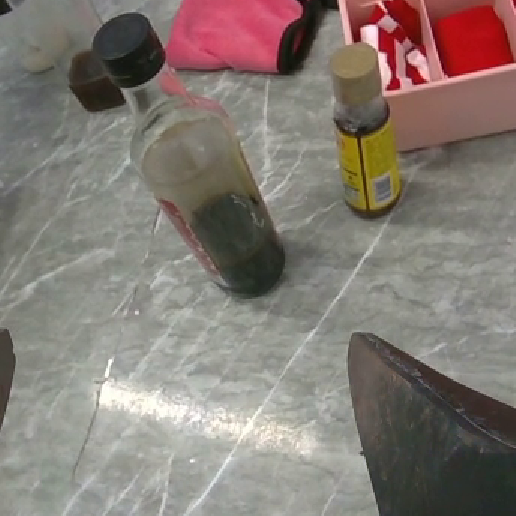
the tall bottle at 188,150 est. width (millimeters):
60
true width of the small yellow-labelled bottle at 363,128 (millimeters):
37
